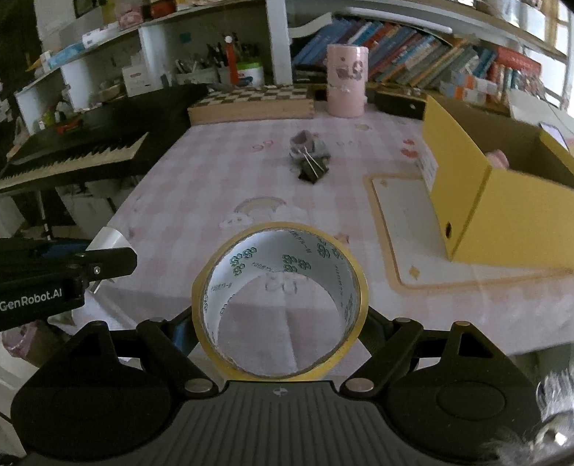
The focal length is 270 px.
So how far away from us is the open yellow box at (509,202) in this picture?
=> The scene depth at the open yellow box at (509,202) is 19.0cm.
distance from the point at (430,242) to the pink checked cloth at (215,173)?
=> Taking depth into account, the point at (430,242) and the pink checked cloth at (215,173) are 32.2cm apart.
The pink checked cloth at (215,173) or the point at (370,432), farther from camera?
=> Of the pair the pink checked cloth at (215,173) and the point at (370,432), the one farther out is the pink checked cloth at (215,173).
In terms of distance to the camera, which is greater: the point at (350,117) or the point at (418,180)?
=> Looking at the point at (350,117) and the point at (418,180), the one further back is the point at (350,117).
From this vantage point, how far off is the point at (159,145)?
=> The distance from the camera to the point at (159,145) is 49.8cm.
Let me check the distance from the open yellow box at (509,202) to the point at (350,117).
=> The distance of the open yellow box at (509,202) from the point at (350,117) is about 43.6cm.
